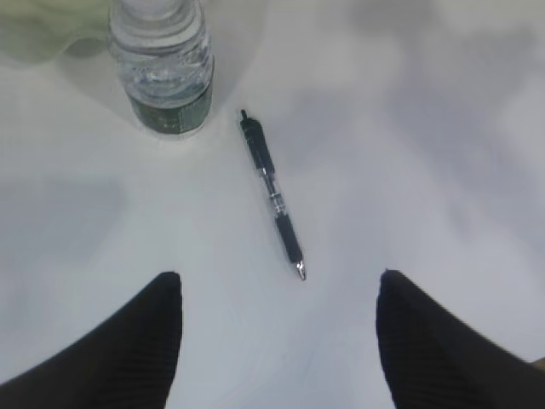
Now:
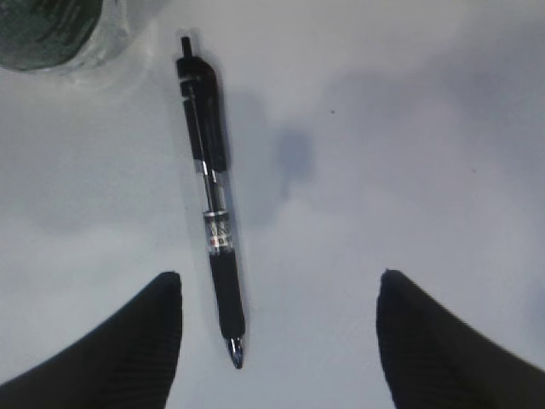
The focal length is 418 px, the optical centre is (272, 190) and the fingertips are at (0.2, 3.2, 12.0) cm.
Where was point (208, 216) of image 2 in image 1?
[271, 197]
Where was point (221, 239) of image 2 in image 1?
[280, 207]
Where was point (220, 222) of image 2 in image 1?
[278, 198]
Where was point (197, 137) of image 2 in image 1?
[257, 156]
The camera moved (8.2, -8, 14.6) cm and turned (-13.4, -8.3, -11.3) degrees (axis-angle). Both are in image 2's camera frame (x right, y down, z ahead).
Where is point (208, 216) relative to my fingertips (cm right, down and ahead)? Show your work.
In image 1: (271, 197)
Lens distortion: small
With the camera's turn undone = (271, 197) rotated by (13.4, 8.3, 11.3) degrees = (341, 104)
Parallax in x = 341 - 208 = 133 px
Pixels from centre = 341 - 272 = 69 px
Depth = (focal length × move right - pixels from centre × move ahead) / parallax = (418 × 8.2 - 69 × 14.6) / 133 = (3427.6 - 1007.4) / 133 = 2420.2 / 133 = 18.2 cm
Right of the camera = (x - centre x) × depth / focal length = (208 - 272) × 18.2 / 418 = -2.8 cm
Down from the camera = (y - centre y) × depth / focal length = (216 - 190) × 18.2 / 418 = 1.1 cm
Offset = (right, down, depth) - fingertips = (-2.8, 1.1, 18.2) - (0.2, 3.2, 12.0) = (-3.0, -2.1, 6.2) cm
Is that point where the fingertips would close? no
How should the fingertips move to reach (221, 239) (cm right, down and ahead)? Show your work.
In image 1: (280, 207)
Lens distortion: small
With the camera's turn undone = (280, 207) rotated by (13.4, 8.3, 11.3) degrees = (348, 116)
Parallax in x = 348 - 221 = 127 px
Pixels from centre = 348 - 272 = 76 px
Depth = (focal length × move right - pixels from centre × move ahead) / parallax = (418 × 8.2 - 76 × 14.6) / 127 = (3427.6 - 1109.6) / 127 = 2318 / 127 = 18.3 cm
Right of the camera = (x - centre x) × depth / focal length = (221 - 272) × 18.3 / 418 = -2.2 cm
Down from the camera = (y - centre y) × depth / focal length = (239 - 190) × 18.3 / 418 = 2.1 cm
Offset = (right, down, depth) - fingertips = (-2.2, 2.1, 18.3) - (0.2, 3.2, 12.0) = (-2.4, -1.1, 6.3) cm
Is that point where the fingertips would close? no
